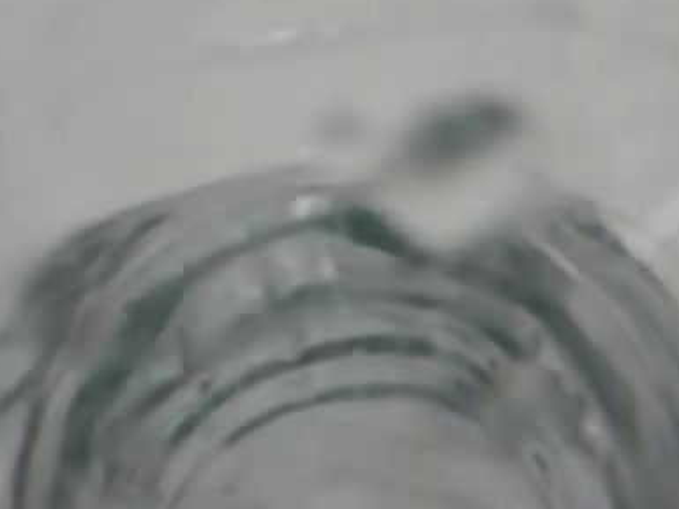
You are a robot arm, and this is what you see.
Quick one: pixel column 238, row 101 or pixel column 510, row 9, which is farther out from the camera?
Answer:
pixel column 510, row 9
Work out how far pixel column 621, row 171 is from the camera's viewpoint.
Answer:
about 11.3 inches
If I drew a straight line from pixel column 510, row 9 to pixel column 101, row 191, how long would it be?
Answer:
about 7.9 inches
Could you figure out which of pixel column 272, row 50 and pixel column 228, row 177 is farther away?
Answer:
pixel column 272, row 50
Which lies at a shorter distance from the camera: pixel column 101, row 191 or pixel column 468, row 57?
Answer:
pixel column 101, row 191
